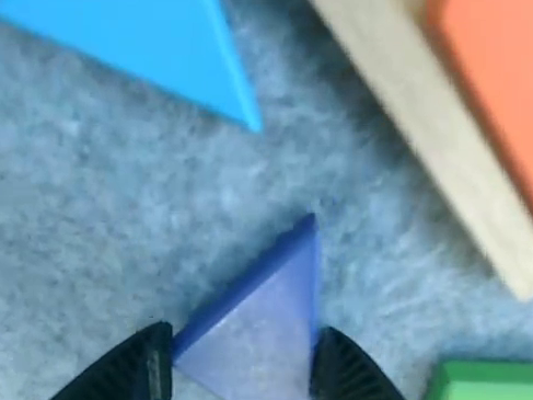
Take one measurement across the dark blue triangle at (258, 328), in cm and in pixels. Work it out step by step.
Physical size ≈ 3.0 cm
Edges: (186, 324), (318, 333)
Size in pixels = sqrt((318 - 186)^2 + (333 - 324)^2) = 132 px
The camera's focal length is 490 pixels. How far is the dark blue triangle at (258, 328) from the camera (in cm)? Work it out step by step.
Depth = focal length * physical size / size in pixels = 490 * 3.0 / 132 = 11.1 cm
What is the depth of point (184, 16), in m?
0.072
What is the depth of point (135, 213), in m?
0.103
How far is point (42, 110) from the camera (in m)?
0.091
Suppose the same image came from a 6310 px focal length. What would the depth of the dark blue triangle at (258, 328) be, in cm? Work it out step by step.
Depth = focal length * physical size / size in pixels = 6310 * 3.0 / 132 = 143.4 cm
